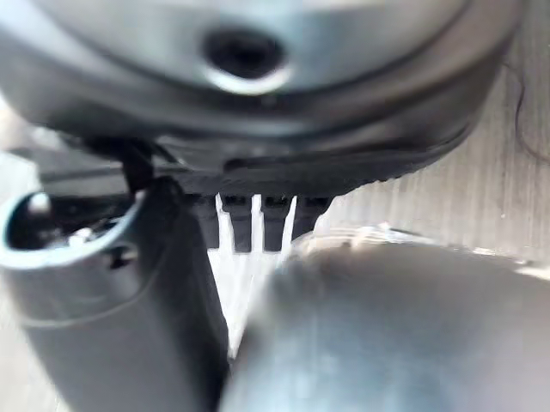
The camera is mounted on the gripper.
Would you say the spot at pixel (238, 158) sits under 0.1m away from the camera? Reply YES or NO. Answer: YES
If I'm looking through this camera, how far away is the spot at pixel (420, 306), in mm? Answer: 63mm
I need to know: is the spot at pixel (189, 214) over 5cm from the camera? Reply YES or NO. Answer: YES
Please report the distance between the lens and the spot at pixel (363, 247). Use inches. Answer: 3.3in
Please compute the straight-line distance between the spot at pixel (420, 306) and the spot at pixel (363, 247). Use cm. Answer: 2.4cm
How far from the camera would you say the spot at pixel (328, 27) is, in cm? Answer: 4.1cm
